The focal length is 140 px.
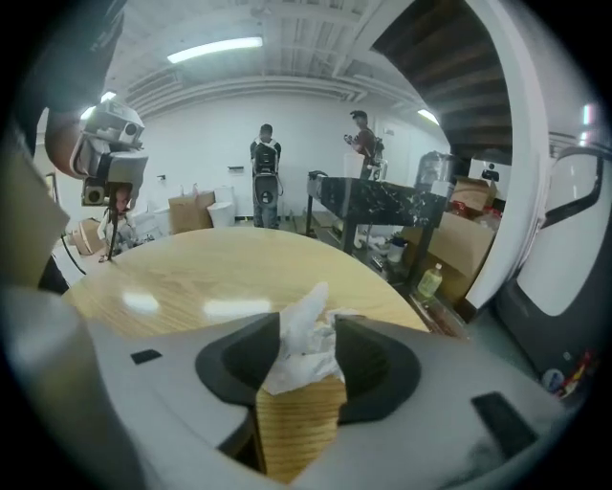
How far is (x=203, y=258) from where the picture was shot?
0.231m

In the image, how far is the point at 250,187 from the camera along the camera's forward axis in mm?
2607

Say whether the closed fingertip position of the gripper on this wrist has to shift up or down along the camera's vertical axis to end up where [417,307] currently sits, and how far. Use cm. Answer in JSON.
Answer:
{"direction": "down", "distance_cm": 31.0}

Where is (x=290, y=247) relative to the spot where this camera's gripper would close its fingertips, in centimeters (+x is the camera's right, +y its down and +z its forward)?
(-2.2, -4.2, 16.4)

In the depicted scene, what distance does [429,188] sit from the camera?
1.318m

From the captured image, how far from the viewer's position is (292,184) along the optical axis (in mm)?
2697

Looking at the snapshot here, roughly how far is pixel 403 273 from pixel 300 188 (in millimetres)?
2409

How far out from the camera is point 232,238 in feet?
0.977

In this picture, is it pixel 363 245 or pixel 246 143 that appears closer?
pixel 363 245

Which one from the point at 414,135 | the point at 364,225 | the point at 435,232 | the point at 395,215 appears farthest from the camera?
the point at 414,135

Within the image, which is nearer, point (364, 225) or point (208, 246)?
point (208, 246)

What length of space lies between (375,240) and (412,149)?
334.7 centimetres

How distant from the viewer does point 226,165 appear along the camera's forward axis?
235.8 cm

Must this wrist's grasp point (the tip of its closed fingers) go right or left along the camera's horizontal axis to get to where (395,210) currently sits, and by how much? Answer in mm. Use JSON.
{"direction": "right", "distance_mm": 336}

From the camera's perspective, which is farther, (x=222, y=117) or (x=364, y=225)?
(x=222, y=117)

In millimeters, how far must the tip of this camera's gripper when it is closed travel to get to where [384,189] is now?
486

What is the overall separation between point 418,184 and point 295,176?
2.056 m

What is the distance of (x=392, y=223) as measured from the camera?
19.51 inches

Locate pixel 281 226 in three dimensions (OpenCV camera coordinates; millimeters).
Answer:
(-453, -292, 2707)

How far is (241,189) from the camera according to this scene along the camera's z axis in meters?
2.601

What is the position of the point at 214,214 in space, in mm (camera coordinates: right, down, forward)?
(-1519, -449, 2166)

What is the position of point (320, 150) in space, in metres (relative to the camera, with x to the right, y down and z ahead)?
(0.294, -1.740, 2.487)

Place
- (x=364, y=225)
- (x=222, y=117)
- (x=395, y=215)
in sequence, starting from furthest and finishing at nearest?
(x=222, y=117)
(x=364, y=225)
(x=395, y=215)

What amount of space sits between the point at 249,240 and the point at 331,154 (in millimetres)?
2885

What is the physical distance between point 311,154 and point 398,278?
2.591 m

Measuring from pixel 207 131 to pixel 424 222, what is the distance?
346.0 cm

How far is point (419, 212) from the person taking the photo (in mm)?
491
